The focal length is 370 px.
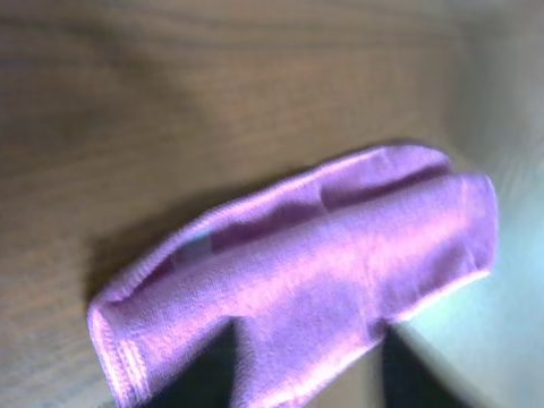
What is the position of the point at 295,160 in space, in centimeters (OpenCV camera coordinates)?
(1.5, -2.6, 22.2)

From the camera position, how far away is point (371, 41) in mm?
277

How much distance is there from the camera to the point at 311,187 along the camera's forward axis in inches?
8.68

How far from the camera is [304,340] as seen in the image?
0.601 feet

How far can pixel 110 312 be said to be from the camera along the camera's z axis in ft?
0.451

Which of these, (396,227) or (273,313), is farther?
(396,227)

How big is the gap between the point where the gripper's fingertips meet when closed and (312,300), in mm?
97

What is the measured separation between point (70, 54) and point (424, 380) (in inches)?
6.73

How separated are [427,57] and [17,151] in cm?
31.9

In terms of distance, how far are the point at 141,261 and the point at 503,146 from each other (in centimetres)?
42.7

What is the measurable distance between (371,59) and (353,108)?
48 mm

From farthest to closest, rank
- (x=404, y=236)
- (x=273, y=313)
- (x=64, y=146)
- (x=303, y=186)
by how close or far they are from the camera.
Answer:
(x=404, y=236)
(x=303, y=186)
(x=273, y=313)
(x=64, y=146)

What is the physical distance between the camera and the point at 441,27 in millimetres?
346

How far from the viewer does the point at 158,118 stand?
176 mm

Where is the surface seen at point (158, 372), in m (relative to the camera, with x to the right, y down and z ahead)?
(-0.040, 0.060, 0.134)

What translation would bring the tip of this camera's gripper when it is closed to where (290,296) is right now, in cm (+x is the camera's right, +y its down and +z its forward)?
(0.1, 1.1, 8.6)

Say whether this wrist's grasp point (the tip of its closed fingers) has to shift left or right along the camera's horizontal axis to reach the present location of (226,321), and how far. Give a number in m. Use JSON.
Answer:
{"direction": "left", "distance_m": 0.027}

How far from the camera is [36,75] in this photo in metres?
0.150

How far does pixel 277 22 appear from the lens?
0.223m

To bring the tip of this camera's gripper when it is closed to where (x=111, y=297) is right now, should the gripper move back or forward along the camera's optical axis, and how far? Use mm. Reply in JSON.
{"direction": "forward", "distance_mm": 49}

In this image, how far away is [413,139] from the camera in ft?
0.978

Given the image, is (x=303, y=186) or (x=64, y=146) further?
(x=303, y=186)

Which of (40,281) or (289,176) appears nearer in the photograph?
(40,281)

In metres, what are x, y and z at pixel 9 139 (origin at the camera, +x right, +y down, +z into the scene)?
(-0.096, -0.023, 0.143)

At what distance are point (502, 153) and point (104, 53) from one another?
1.381ft

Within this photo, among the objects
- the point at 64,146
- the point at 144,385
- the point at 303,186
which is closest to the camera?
the point at 144,385

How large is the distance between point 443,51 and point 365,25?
0.393 feet
